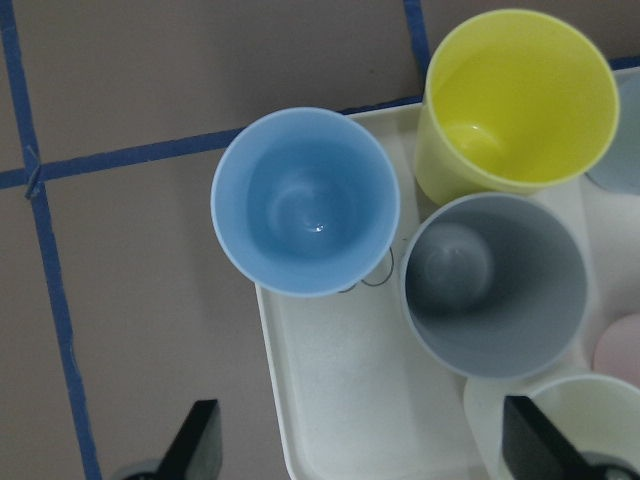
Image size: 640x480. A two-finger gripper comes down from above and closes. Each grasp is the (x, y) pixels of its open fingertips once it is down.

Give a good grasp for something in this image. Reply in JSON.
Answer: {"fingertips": [[234, 270], [402, 176]]}

